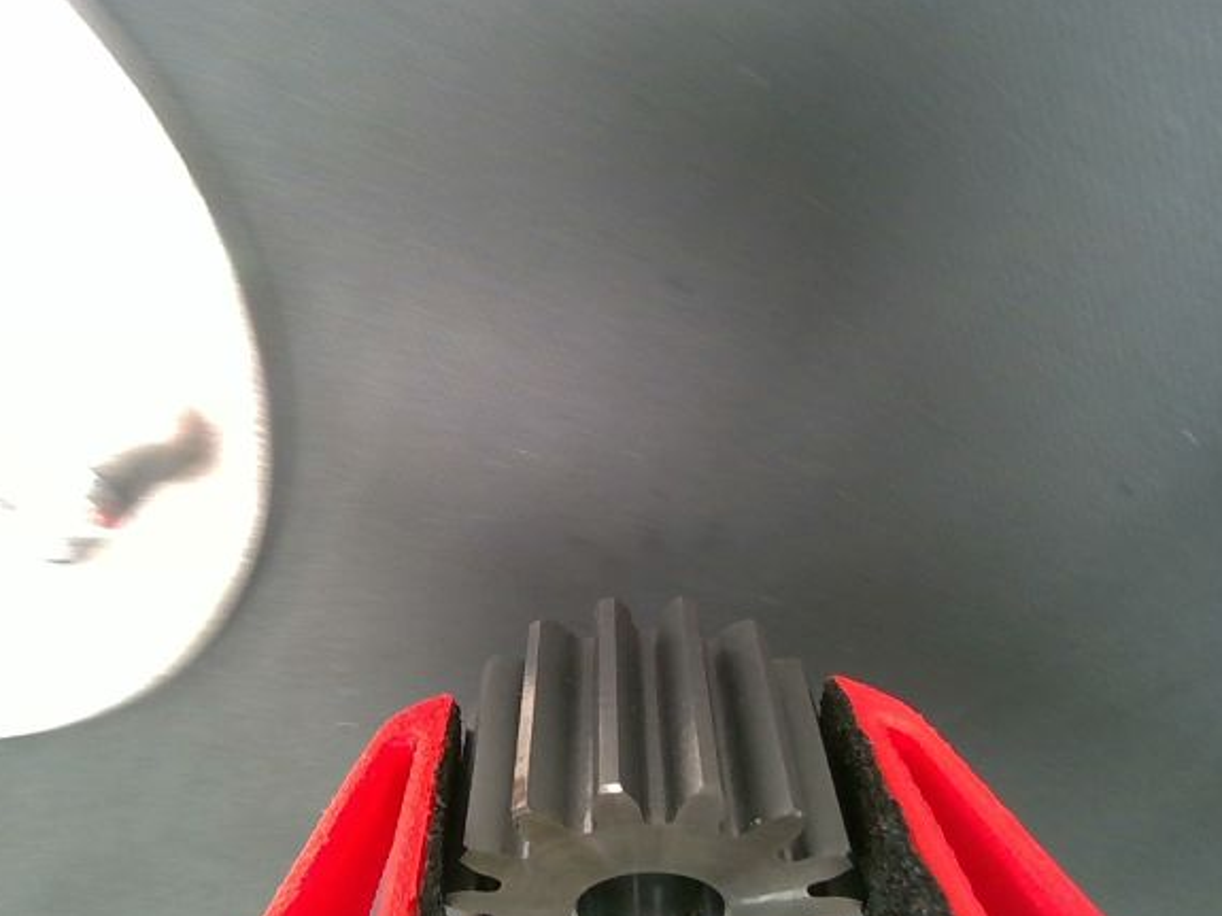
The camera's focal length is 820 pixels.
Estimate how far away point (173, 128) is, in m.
0.09
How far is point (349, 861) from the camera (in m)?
0.07
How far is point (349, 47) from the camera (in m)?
0.09
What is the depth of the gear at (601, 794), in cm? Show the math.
Real span ≈ 3.6 cm
Edges: (471, 775), (841, 829)
Apparent span = √((841 - 471)² + (829 - 775)²) = 374 px
Depth = focal length · real span / apparent span = 820 · 3.6 / 374 = 7.9 cm
